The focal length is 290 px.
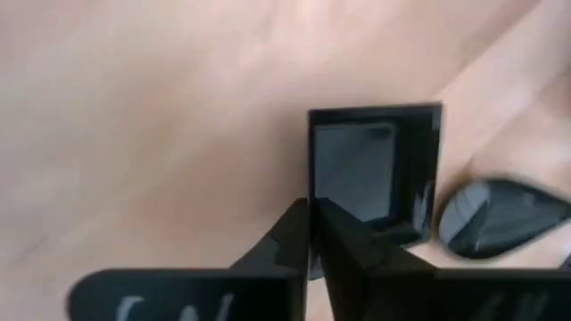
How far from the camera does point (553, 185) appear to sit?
0.194m

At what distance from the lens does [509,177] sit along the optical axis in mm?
172

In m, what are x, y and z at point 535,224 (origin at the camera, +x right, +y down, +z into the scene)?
(0.144, 0.035, 0.166)

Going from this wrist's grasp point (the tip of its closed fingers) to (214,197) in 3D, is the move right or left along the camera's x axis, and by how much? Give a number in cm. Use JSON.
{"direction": "left", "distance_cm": 3.6}

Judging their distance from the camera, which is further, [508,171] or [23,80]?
[508,171]

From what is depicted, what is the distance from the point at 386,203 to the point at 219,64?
0.090 m

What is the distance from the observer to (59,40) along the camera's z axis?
3.03 inches

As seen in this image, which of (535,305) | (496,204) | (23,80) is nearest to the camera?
(535,305)

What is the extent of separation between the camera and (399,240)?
12.8 centimetres

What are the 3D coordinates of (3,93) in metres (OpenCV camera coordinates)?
(-0.074, -0.018, 0.075)

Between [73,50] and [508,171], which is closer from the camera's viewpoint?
[73,50]

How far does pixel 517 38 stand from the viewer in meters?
0.148

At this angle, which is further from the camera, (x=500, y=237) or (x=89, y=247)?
(x=500, y=237)

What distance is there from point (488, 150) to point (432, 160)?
58 mm

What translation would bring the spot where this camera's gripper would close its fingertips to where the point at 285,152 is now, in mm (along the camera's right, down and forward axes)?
(-11, -23, 1)

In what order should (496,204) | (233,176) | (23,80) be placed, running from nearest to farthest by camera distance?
(23,80) < (233,176) < (496,204)

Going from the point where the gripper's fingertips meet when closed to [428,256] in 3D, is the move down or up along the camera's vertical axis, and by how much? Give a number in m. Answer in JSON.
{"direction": "down", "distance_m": 0.032}

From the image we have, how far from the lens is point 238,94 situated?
99 millimetres

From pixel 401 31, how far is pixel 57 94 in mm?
123

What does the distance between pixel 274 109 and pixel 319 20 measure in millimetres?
36

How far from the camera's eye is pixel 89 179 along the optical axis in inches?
3.41

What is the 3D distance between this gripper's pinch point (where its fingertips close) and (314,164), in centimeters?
1.9

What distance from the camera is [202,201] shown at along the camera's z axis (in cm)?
10.2

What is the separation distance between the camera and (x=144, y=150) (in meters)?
0.091

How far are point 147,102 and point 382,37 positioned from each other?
0.092 meters

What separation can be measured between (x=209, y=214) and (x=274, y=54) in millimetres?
61

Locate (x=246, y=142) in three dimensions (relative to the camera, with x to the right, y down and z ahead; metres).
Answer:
(-0.015, -0.008, 0.103)
